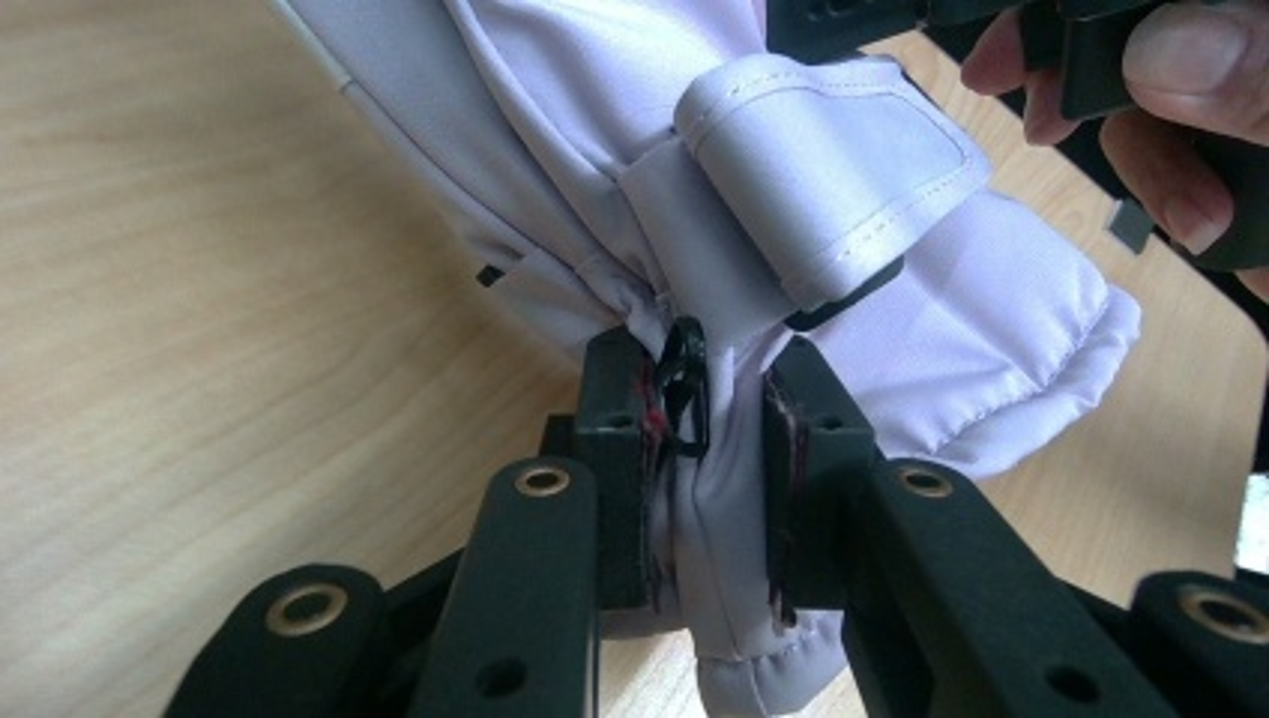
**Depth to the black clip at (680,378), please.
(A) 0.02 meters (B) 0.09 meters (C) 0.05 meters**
B

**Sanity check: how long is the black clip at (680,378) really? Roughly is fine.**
0.02 meters

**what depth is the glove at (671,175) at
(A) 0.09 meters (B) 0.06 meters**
A

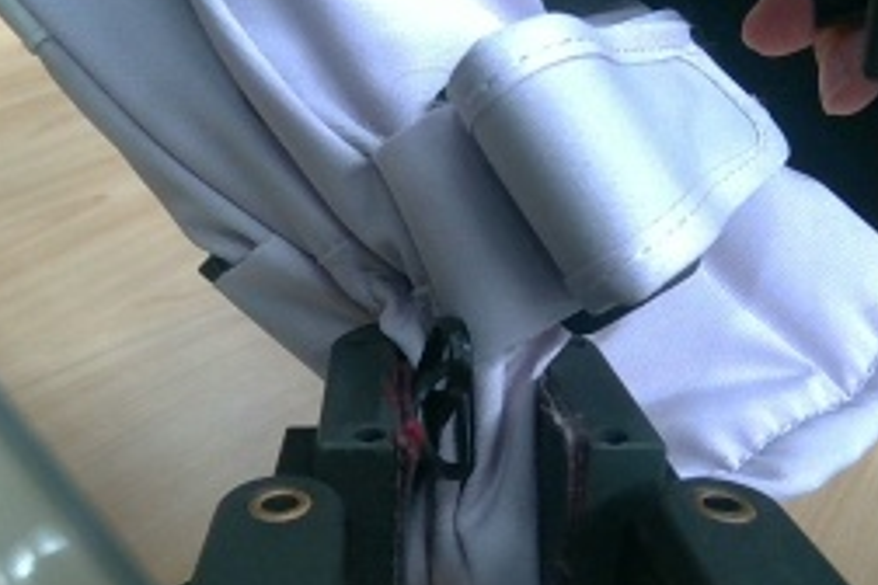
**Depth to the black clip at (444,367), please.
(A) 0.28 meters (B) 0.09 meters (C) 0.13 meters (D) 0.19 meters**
B

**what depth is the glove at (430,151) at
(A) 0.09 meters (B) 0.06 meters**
A

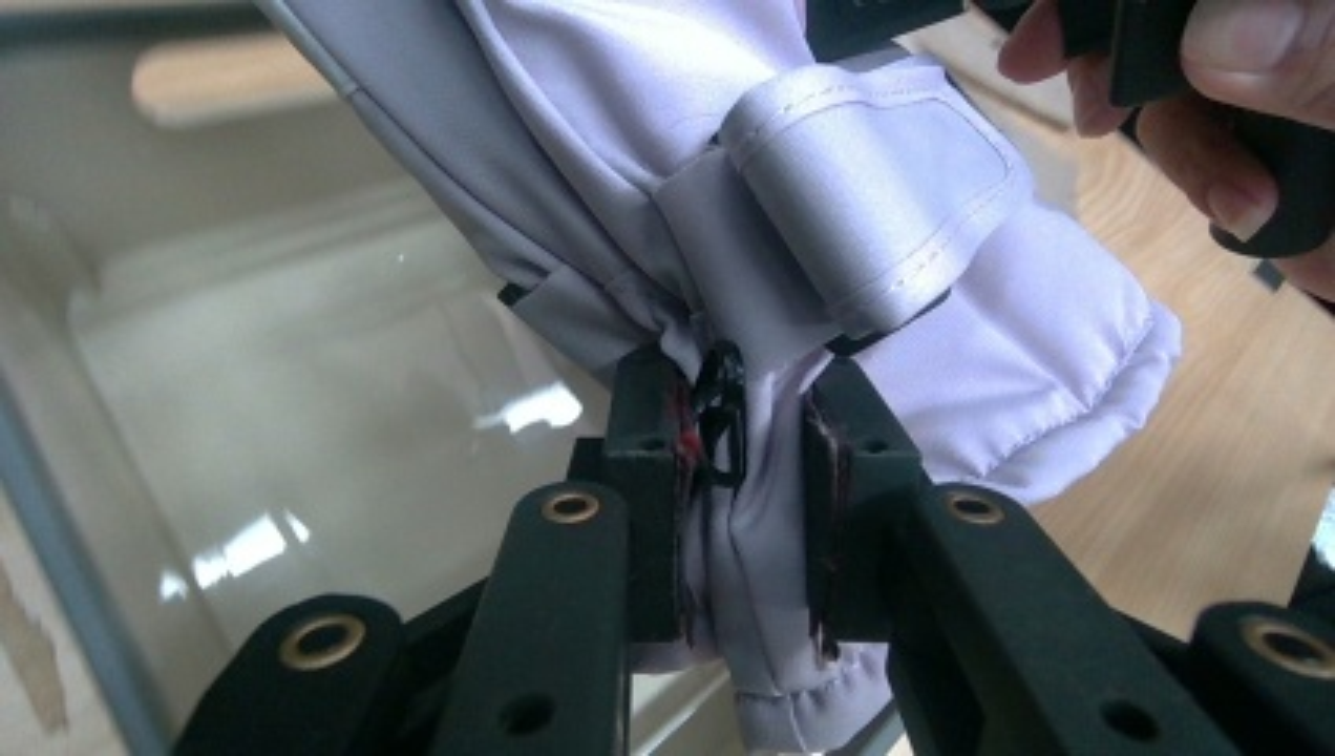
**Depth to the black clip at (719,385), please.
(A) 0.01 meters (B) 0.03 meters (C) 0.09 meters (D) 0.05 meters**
C

